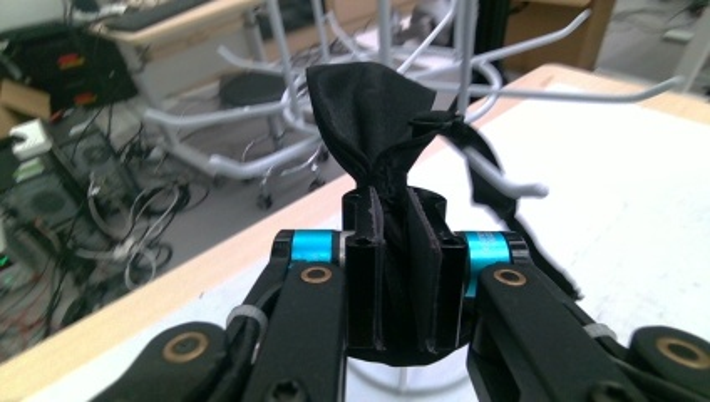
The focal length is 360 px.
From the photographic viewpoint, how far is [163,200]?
1499 mm

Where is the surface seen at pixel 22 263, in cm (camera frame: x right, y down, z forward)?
(-110.7, 20.8, 120.0)

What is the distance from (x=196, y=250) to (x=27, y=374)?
1038 mm

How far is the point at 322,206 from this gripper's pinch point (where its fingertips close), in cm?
33.3

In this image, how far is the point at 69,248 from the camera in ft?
3.96

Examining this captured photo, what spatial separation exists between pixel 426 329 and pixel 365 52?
101.60 inches

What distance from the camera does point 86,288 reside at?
1.21m

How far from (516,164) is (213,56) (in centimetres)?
162.7

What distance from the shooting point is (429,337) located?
3.22 inches

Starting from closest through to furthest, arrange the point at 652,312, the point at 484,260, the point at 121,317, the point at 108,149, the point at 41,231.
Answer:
the point at 484,260
the point at 652,312
the point at 121,317
the point at 41,231
the point at 108,149

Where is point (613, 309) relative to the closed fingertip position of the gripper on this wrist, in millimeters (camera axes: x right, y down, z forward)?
(200, 80, 179)

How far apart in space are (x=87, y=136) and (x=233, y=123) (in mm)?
748

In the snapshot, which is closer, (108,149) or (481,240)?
(481,240)

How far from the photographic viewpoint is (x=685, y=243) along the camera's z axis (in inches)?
13.05

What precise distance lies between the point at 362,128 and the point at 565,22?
6.855 feet

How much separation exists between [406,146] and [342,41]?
2755 millimetres

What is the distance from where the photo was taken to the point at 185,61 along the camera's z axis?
1.59m

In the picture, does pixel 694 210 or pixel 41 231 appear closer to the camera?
pixel 694 210

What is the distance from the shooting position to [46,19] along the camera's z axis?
2.05 metres

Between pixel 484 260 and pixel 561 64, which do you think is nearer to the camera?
pixel 484 260

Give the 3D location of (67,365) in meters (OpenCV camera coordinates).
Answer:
(-0.255, 0.146, 0.320)

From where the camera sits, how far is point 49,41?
6.497ft

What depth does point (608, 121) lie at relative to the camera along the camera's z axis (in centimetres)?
48.9

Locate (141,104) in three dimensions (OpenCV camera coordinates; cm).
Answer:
(-131.8, -59.5, 222.7)

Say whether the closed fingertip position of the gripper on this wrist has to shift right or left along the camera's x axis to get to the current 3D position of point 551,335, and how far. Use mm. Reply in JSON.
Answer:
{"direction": "right", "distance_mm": 20}

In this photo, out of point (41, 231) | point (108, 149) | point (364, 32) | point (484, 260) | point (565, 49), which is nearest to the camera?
point (484, 260)

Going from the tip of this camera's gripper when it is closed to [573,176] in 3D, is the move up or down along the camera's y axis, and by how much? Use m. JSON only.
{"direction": "up", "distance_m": 0.035}
